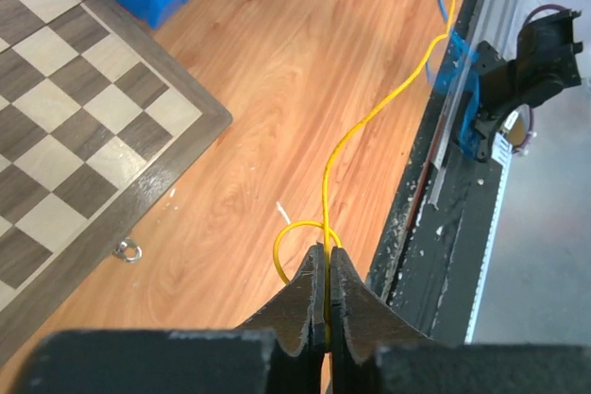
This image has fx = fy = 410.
* **the chessboard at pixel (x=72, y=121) L/R of the gripper:** Left
* **approach-axis distance from fingertips to the chessboard:** 15.5 centimetres
* **sideways offset of the small metal clip from fingertips:** Left by 16.0 centimetres
